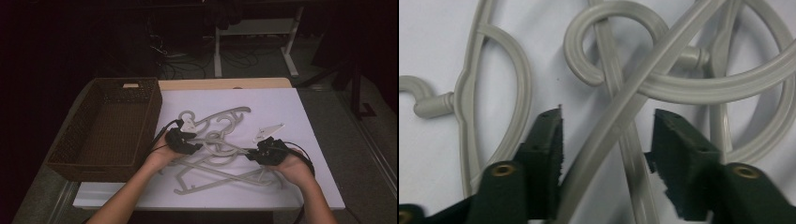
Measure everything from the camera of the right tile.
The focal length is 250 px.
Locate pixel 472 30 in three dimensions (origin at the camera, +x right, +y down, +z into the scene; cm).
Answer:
(-9.6, -6.3, 18.6)

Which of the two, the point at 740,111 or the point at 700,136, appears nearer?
the point at 700,136

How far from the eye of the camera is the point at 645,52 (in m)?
0.17

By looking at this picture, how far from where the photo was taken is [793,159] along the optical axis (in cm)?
13.8

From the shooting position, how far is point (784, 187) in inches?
5.23

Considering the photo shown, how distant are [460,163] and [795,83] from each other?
0.685ft

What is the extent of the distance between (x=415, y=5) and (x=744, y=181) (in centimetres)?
27.7

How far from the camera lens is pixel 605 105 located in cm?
16.0

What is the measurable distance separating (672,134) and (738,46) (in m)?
0.12

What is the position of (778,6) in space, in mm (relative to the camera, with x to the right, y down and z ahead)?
(127, -75, 180)

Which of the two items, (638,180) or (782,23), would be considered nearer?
(638,180)

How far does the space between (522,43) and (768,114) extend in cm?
16.9

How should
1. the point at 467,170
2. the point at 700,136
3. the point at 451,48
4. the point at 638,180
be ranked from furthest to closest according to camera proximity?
1. the point at 451,48
2. the point at 467,170
3. the point at 638,180
4. the point at 700,136

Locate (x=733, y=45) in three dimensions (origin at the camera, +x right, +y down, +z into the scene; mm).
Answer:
(91, -45, 170)

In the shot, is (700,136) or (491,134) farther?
(491,134)

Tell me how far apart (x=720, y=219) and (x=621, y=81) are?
0.315 ft

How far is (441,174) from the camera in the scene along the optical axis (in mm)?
150

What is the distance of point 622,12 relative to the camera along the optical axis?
6.29 inches

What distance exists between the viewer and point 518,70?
170 millimetres

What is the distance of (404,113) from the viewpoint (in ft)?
0.56

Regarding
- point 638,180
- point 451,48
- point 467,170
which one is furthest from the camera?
point 451,48

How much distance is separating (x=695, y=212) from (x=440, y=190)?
0.473 feet

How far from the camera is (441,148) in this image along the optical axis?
15.7 centimetres
